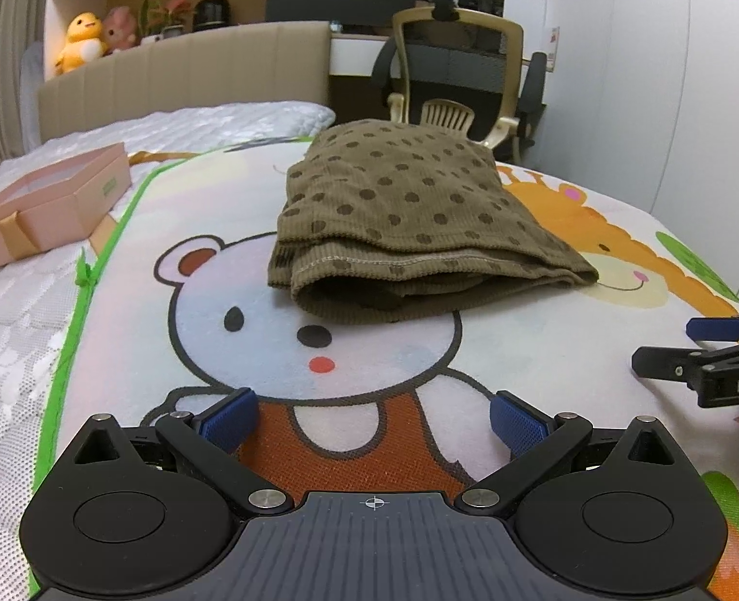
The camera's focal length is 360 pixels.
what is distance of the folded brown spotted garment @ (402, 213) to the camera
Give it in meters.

approximately 0.232 m

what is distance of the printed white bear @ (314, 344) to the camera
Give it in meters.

approximately 0.195 m

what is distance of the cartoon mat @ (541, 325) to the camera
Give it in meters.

approximately 0.219 m

